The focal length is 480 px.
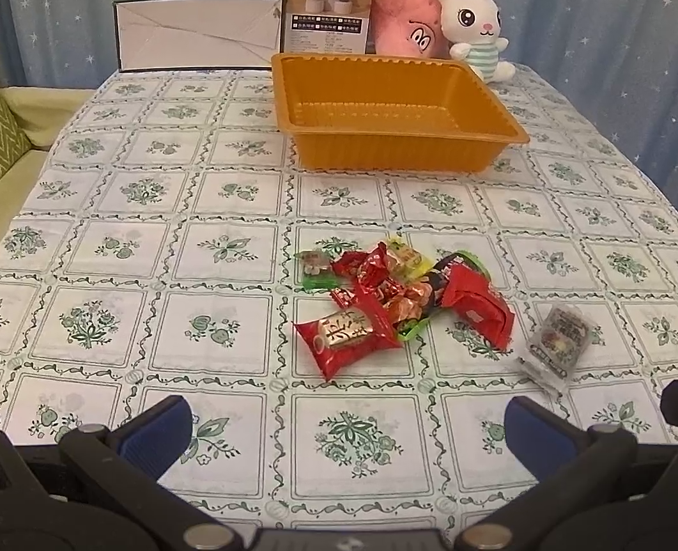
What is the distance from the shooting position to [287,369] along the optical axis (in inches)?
12.77

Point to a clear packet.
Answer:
(556, 344)

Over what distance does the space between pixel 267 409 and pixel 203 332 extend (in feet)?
0.26

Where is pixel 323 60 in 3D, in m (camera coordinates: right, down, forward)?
(-0.021, -0.281, 0.581)

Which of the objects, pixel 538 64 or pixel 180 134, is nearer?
pixel 180 134

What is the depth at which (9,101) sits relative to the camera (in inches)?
40.97

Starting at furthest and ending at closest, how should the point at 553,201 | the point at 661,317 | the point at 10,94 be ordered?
the point at 10,94 → the point at 553,201 → the point at 661,317

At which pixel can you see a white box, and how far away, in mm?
(199, 34), 659 mm

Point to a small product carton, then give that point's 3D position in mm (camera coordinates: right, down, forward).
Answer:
(330, 1), at (-16, -427, 658)

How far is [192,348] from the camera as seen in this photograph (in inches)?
12.91

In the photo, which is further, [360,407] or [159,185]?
[159,185]

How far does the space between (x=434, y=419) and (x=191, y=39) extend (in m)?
0.66

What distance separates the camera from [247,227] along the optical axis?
427 mm

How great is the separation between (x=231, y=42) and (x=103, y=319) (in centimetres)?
52.1

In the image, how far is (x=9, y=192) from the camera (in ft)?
3.21

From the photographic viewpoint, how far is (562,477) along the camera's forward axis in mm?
72

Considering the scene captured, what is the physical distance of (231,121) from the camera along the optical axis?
567 millimetres

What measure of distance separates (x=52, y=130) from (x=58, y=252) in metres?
0.96

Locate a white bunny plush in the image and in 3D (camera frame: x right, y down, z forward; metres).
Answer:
[477,27], at (0.220, -0.399, 0.670)

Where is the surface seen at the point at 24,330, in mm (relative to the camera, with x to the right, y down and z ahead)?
(-250, 42, 318)

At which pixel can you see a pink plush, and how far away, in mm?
(407, 17), 697 mm

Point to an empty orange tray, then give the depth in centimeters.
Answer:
[393,114], 61.4 centimeters

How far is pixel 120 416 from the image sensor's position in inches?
11.08
